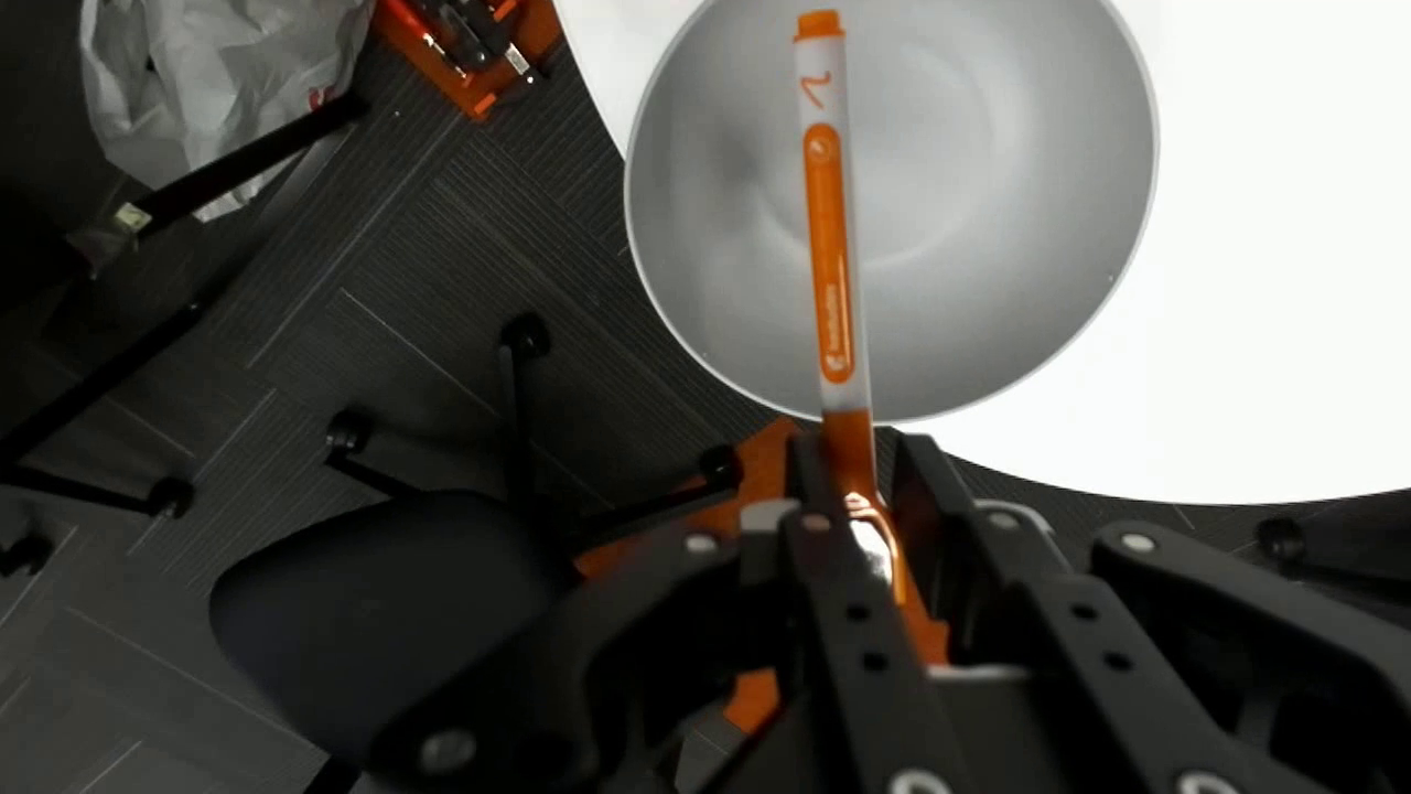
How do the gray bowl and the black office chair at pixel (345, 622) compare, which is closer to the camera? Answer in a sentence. It's the gray bowl.
